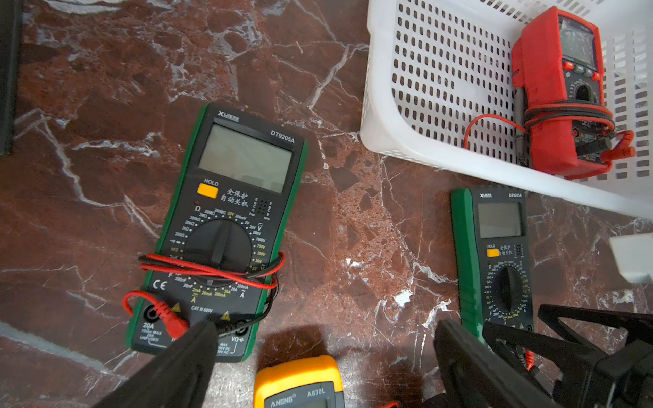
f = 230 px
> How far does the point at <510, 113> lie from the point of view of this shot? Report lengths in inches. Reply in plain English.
Along the camera's viewing axis, the point at <510, 113> is 11.4 in out.
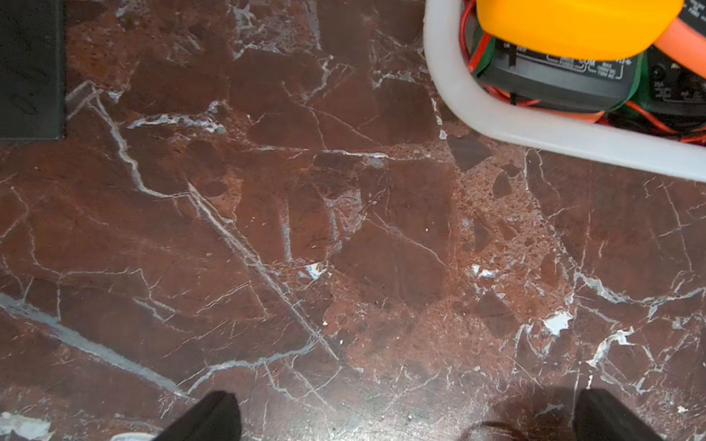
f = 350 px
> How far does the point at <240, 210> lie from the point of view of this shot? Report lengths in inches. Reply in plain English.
Along the camera's viewing axis, the point at <240, 210> is 9.3 in out.
